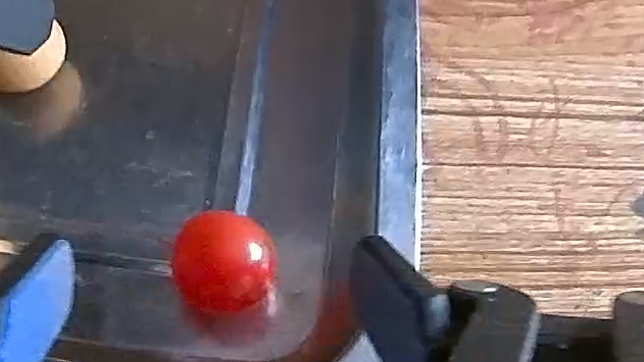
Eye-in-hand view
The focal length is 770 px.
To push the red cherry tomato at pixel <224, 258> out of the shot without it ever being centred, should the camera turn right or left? right
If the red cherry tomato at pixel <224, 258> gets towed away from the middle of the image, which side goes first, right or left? left
